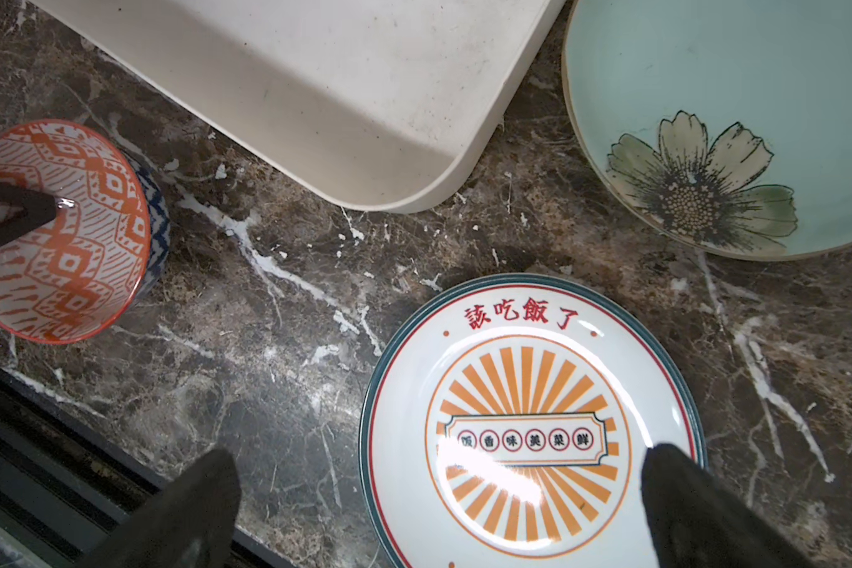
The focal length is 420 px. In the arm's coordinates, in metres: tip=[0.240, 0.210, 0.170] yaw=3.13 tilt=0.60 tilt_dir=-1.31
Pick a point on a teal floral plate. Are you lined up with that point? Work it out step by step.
Teal floral plate: at (776, 53)
Where the gripper would land if it went straight down: (484, 354)
Gap right in the picture ≈ 0.162 m
Gap up in the picture ≈ 0.154 m
Picture right, in the arm's axes = (cos(yaw), sin(yaw)) = (cos(3.13), sin(3.13)) = (-1.000, 0.012)
Picture up, in the arm's axes = (-sin(yaw), cos(yaw)) = (-0.012, -1.000)
Move = gap right × picture right + gap up × picture up = 0.162 × (-1.000, 0.012) + 0.154 × (-0.012, -1.000) = (-0.164, -0.152) m
Target = tip + move = (0.240, 0.210) + (-0.164, -0.152) = (0.076, 0.058) m
Length of the move = √((-0.164)² + (-0.152)²) = 0.224 m
Lined up (within 0.02 m)? 0.224 ≥ 0.02, so no
